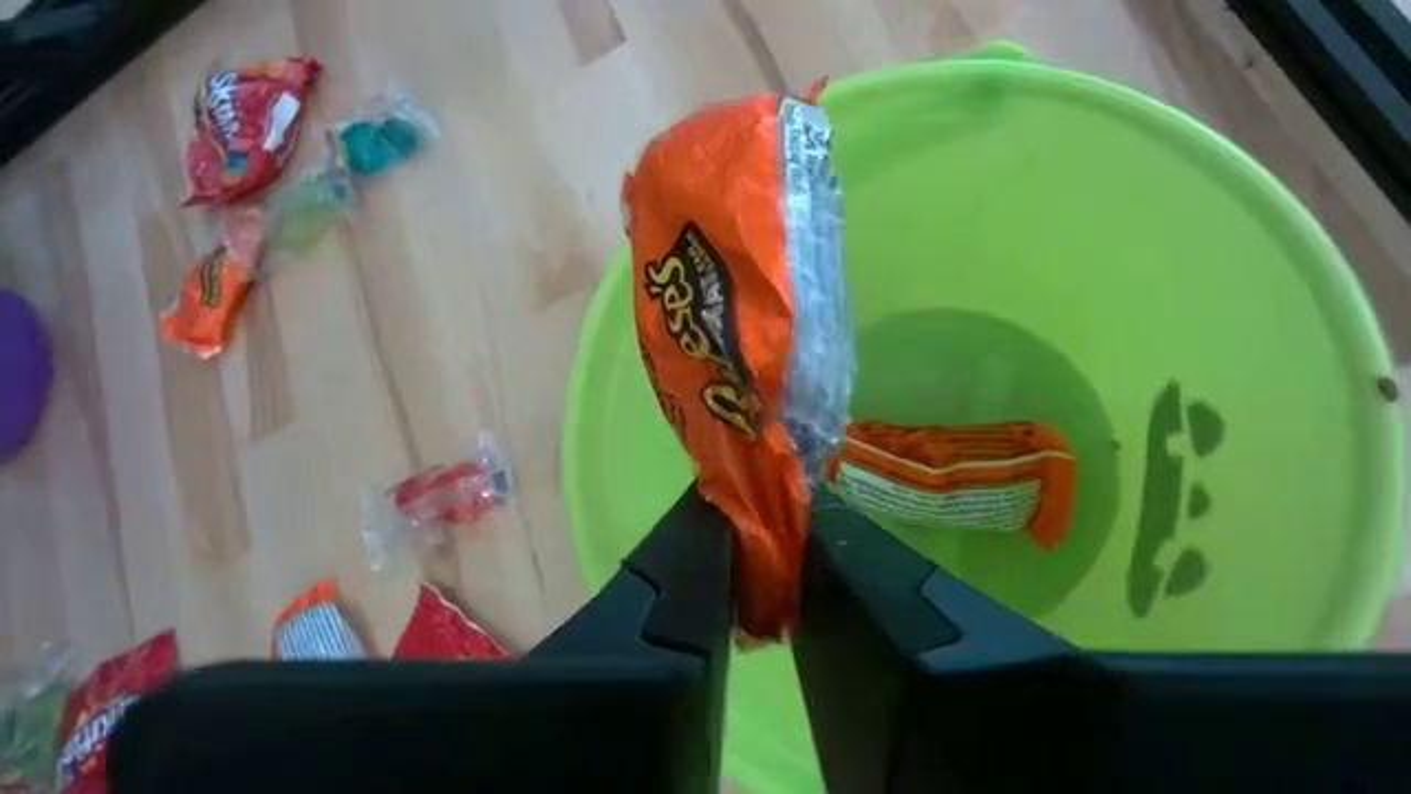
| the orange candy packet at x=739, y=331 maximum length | 6.5cm. |
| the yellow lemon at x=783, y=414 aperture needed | Not in the image. |
